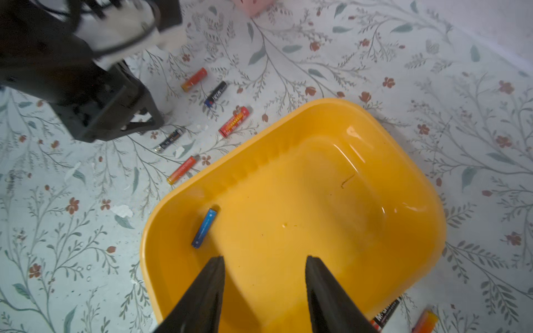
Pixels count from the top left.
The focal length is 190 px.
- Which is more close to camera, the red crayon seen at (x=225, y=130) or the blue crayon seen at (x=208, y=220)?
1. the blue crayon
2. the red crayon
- 1.
